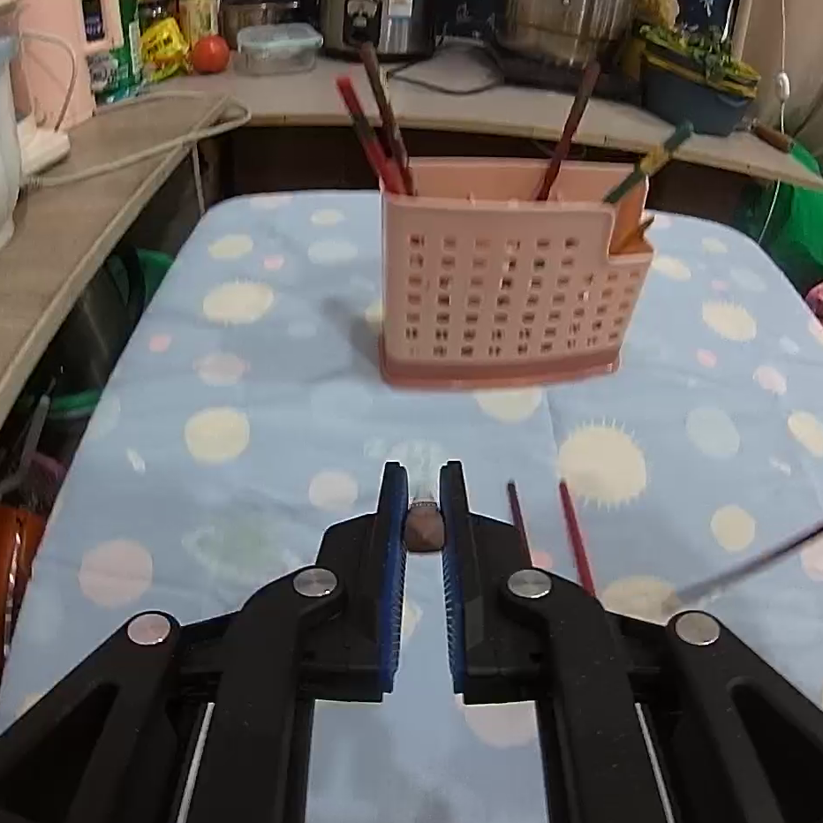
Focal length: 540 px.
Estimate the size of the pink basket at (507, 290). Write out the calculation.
Physical size: about 15.8 cm
Edges: (514, 385), (518, 160)
Size in the image = sqrt((518 - 514)^2 + (385 - 160)^2) = 225 px
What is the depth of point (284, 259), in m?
0.495
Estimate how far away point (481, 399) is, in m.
0.377
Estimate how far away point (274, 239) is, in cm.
52.1
